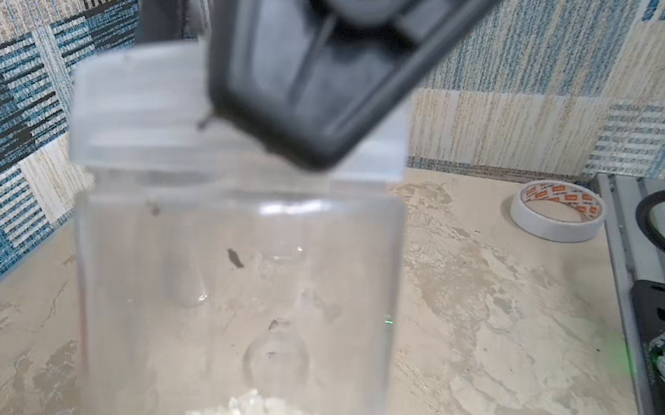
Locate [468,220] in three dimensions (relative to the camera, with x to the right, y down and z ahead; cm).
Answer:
(16.1, 1.9, 55.0)

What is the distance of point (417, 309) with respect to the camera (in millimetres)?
437

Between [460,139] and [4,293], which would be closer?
[4,293]

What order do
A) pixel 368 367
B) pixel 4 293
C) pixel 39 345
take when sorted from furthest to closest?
pixel 4 293, pixel 39 345, pixel 368 367

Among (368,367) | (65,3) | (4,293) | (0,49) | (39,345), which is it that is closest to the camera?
(368,367)

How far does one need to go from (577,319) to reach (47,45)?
2.454 feet

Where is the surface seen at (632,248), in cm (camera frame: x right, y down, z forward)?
(31.8, 4.7, 52.5)

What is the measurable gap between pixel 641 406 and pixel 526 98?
0.389 meters

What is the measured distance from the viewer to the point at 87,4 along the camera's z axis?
588 millimetres

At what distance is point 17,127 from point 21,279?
22.1 cm

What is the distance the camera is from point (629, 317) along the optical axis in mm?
448

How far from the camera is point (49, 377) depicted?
339mm

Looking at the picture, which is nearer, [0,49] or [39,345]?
[39,345]

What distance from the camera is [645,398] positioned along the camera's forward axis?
0.384 metres

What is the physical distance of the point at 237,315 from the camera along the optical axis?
59 millimetres

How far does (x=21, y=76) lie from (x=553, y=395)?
0.727m

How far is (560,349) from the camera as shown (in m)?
0.415

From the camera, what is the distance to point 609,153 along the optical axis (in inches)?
25.18

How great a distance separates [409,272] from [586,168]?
0.335m

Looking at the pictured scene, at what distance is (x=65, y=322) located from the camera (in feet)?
1.266

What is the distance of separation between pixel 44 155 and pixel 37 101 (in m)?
0.079

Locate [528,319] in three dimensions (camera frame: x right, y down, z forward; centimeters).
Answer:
(18.5, 10.7, 43.7)
